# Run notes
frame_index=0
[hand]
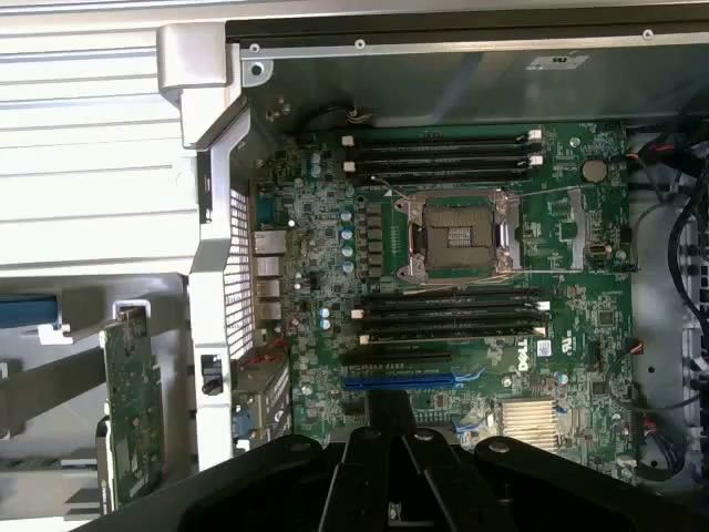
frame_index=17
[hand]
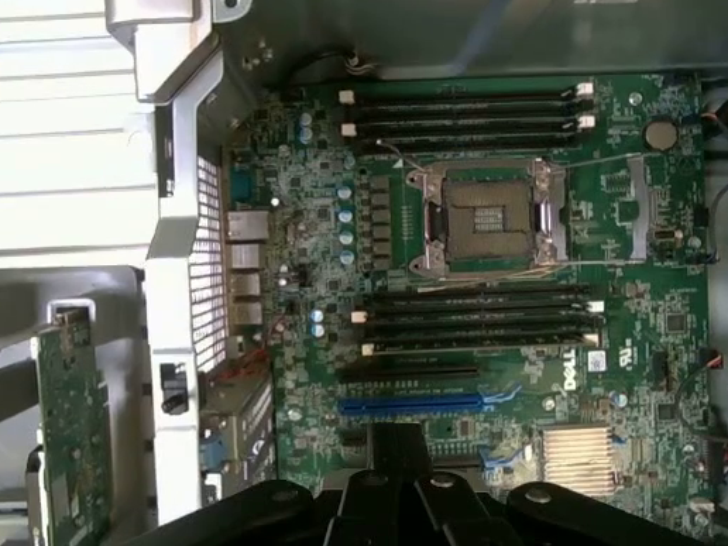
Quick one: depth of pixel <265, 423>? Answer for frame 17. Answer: approx. 12.9 inches
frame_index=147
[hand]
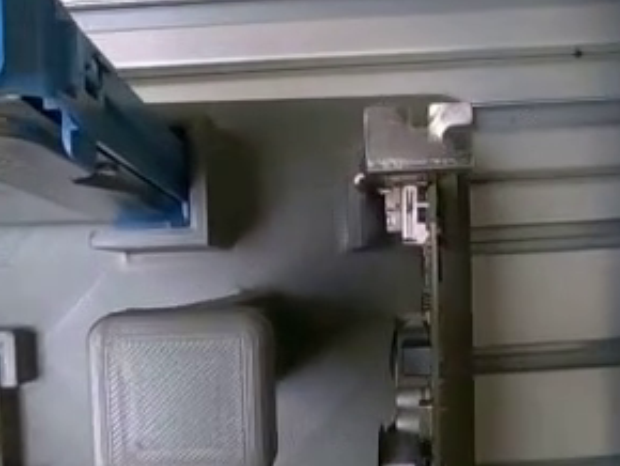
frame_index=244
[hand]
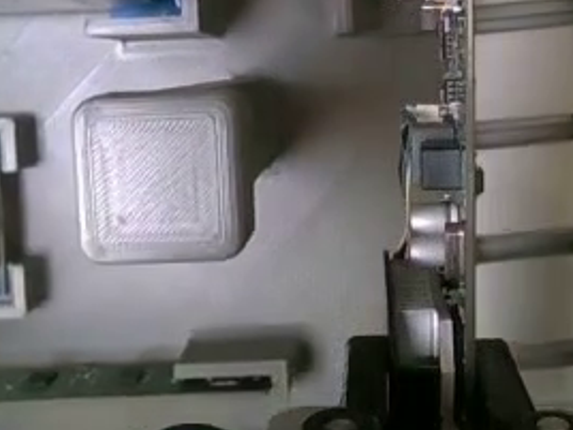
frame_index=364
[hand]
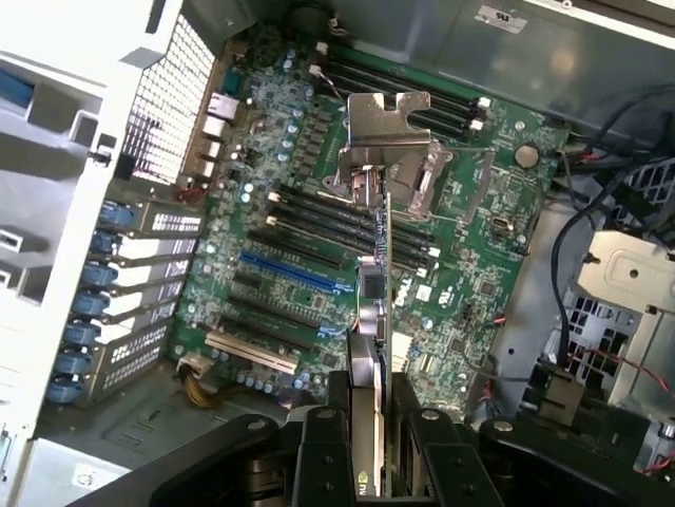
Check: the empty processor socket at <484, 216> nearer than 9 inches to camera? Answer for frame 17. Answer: no
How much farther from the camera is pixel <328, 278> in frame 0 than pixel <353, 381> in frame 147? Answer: 3.4 inches
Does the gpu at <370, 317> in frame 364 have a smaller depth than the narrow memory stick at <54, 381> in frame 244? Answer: yes
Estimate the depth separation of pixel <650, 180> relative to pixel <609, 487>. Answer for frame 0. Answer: approx. 10.8 inches
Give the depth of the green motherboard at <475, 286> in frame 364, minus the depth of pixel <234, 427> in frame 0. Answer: 6.4 inches
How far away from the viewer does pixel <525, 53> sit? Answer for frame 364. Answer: approx. 11.3 inches
